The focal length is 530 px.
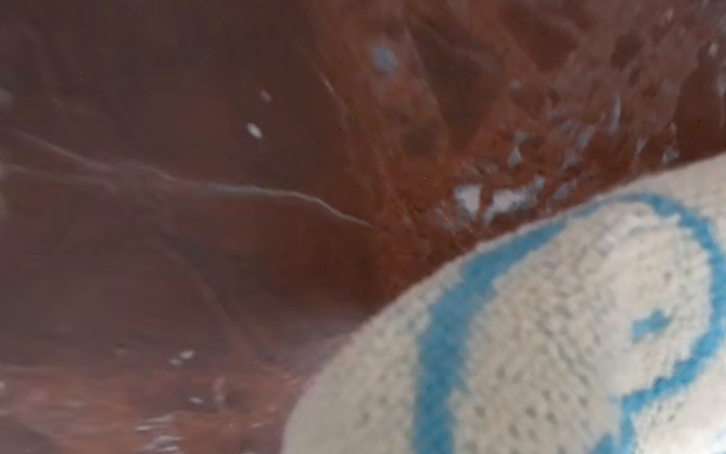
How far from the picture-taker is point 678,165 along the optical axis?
4.24 inches

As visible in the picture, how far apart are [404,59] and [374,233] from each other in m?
0.033

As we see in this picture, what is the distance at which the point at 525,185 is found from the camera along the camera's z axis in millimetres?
110

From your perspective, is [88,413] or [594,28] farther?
[88,413]

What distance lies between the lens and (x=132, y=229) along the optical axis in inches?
4.55

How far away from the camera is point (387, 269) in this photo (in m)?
0.116

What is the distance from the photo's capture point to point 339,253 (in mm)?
116

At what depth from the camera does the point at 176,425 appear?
5.02 inches

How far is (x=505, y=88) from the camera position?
4.14 inches

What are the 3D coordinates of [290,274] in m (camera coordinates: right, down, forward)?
(-0.013, 0.009, 0.117)

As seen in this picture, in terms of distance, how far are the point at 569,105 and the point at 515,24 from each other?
0.061ft

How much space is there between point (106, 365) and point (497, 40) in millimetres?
99

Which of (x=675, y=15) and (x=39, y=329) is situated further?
(x=39, y=329)

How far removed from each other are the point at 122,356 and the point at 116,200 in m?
0.030

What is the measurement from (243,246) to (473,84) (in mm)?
54

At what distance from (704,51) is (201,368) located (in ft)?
0.406

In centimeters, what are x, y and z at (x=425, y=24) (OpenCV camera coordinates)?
(1.3, -3.5, 10.3)

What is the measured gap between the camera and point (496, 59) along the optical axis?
10.4 centimetres

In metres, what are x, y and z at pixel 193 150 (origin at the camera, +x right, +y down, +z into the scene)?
(-0.029, -0.013, 0.111)

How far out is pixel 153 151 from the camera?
0.365 ft

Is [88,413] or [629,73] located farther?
[88,413]
